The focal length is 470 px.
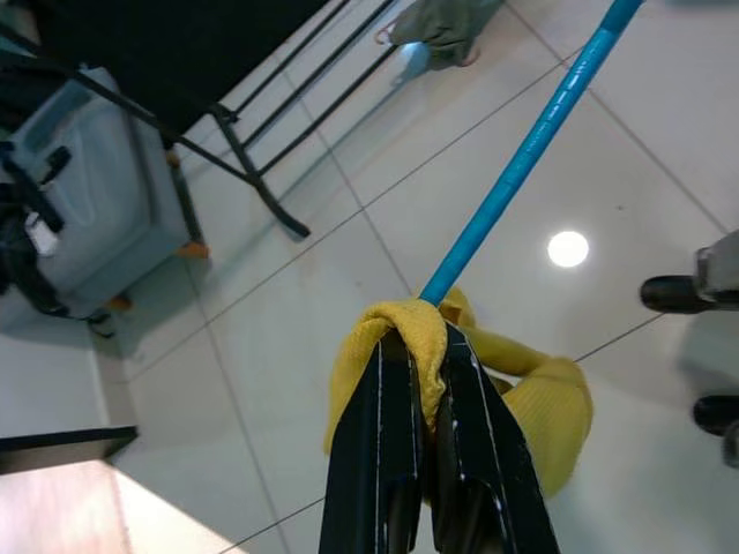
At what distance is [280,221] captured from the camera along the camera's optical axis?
3.765 feet

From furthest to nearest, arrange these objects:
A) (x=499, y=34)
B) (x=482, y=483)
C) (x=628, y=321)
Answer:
(x=499, y=34) → (x=628, y=321) → (x=482, y=483)

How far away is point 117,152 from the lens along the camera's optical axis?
0.988 meters

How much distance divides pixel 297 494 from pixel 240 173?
0.682 m

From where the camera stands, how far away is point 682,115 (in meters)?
0.894

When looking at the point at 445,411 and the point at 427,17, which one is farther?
the point at 427,17

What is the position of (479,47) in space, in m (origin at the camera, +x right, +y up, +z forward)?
(0.252, 0.530, 1.097)

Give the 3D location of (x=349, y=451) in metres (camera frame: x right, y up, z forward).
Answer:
(-0.004, -0.027, 0.071)

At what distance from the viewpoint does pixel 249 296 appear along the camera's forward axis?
1129mm

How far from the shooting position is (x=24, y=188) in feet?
3.294

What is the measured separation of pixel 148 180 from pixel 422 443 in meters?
1.113

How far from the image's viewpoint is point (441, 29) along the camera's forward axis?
1.057 m

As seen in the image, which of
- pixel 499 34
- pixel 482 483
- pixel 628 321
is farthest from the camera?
pixel 499 34

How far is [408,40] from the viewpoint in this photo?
104.4cm

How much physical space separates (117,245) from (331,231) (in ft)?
1.492

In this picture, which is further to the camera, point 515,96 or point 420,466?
point 515,96

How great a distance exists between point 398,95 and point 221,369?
0.787m

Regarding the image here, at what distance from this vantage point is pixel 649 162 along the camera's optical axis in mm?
899

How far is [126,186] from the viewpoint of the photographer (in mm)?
958

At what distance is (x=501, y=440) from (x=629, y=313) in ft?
2.956

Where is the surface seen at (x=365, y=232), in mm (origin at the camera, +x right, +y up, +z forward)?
(-17, 92, 1064)

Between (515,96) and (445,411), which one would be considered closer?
(445,411)

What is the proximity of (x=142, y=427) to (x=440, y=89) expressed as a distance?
1.104 metres
